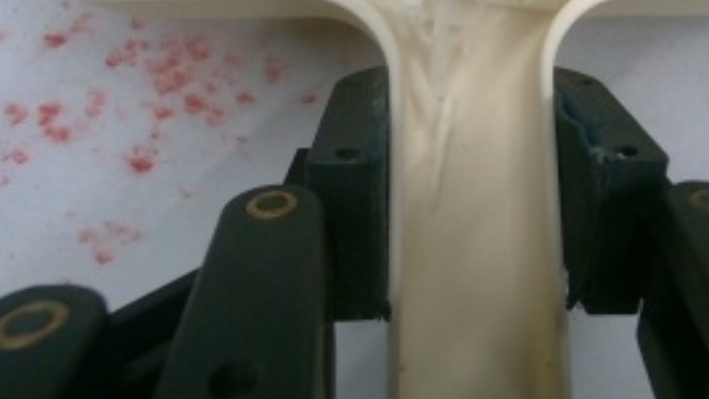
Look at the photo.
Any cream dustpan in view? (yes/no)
Yes
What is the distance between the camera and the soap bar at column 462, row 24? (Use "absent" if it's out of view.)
absent
